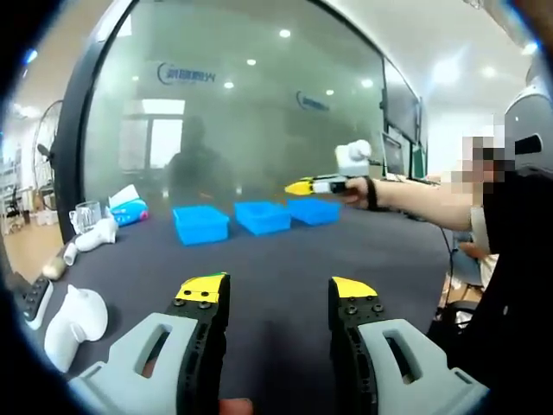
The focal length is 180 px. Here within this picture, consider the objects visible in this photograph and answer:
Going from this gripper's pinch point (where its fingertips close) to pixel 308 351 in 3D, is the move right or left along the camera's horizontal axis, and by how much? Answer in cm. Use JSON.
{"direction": "right", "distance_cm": 2.9}

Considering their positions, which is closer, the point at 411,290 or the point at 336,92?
the point at 411,290

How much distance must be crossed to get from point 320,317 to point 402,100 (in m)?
1.10

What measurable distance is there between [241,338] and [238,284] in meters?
0.10

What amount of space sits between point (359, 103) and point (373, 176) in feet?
1.78

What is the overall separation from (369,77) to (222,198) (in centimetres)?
143.5

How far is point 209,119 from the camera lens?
597 millimetres

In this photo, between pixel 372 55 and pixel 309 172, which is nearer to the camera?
pixel 309 172

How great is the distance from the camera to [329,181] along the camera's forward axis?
382mm

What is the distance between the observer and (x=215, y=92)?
0.58m

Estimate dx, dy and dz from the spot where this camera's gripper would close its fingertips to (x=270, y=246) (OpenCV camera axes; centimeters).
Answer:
(-2.5, 5.0, 27.1)

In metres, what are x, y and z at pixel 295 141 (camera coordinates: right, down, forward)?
(0.059, -0.281, 0.833)

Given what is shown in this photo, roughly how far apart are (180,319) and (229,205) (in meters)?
0.68

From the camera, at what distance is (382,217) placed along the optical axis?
679mm

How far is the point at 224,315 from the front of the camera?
0.08 m

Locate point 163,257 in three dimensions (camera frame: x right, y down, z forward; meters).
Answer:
(-0.231, 0.109, 0.290)

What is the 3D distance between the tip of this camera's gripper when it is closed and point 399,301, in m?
0.21

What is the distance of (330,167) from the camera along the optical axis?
100.1cm

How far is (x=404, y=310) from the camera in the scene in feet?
0.56

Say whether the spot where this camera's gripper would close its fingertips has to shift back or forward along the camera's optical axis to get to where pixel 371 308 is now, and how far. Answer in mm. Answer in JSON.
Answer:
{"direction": "back", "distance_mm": 55}

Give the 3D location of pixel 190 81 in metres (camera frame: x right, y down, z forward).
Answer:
(-0.343, -0.445, 0.515)

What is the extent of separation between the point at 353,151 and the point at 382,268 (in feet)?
0.78

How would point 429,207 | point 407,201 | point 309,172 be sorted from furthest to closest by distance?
point 309,172 > point 407,201 > point 429,207

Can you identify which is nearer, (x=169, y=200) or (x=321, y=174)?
(x=169, y=200)

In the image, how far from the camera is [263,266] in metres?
0.31

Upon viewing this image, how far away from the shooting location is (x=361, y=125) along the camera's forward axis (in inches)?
44.24

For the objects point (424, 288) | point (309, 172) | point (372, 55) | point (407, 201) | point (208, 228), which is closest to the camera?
point (424, 288)
